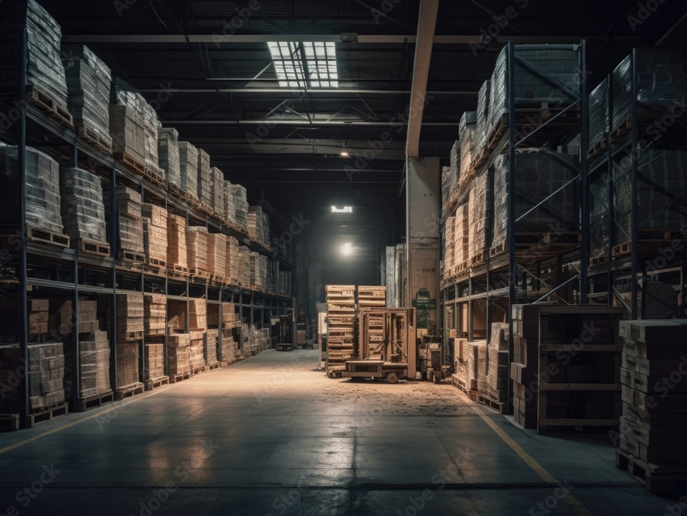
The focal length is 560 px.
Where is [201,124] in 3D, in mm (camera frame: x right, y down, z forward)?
(-4769, -4482, 18635)

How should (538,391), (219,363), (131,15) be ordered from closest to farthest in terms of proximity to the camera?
1. (538,391)
2. (131,15)
3. (219,363)

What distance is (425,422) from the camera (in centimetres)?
876

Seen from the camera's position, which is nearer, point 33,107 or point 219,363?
point 33,107

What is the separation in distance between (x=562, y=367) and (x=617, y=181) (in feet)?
13.9

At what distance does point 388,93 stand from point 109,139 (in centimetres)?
906

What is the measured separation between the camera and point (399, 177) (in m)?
27.3

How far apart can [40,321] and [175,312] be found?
20.6 feet

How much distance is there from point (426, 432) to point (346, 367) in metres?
6.59

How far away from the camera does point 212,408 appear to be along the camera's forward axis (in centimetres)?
1006

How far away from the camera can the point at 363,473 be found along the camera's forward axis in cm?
585

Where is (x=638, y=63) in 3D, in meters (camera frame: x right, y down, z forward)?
(4.98, -3.27, 9.48)

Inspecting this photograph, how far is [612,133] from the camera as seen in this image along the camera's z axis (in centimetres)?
998

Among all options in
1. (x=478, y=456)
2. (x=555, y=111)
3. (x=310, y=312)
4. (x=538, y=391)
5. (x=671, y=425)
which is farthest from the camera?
(x=310, y=312)

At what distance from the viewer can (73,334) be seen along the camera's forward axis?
9.56 m

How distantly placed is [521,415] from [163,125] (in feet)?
51.6

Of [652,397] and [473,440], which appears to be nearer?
[652,397]

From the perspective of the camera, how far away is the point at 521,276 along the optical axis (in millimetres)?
15825

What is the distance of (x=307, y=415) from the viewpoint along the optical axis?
9.40m

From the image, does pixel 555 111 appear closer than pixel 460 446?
No

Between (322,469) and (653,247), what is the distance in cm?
737

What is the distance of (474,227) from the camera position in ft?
38.0

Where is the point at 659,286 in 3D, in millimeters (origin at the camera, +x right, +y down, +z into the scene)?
(5567, 504, 9911)
